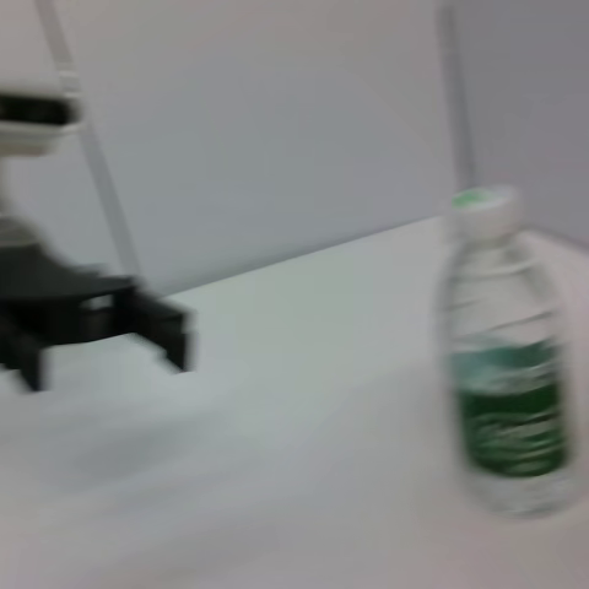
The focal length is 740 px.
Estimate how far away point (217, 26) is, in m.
0.75
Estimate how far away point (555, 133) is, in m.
0.69
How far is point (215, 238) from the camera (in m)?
0.84
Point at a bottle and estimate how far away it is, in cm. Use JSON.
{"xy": [503, 334], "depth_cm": 37.2}
